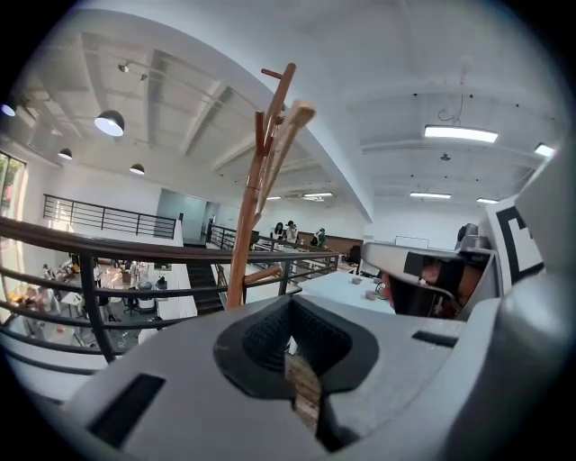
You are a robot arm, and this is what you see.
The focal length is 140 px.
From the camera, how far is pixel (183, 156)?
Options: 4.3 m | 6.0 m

4.3 m

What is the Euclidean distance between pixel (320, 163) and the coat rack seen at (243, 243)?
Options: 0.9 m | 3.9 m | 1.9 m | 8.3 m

1.9 m

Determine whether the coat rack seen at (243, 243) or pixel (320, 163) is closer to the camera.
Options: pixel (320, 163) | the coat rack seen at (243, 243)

the coat rack seen at (243, 243)

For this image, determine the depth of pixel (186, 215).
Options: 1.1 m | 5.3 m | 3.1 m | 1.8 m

5.3 m

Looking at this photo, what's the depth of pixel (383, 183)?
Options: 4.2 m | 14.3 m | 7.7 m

4.2 m

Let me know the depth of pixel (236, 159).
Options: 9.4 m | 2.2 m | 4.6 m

4.6 m

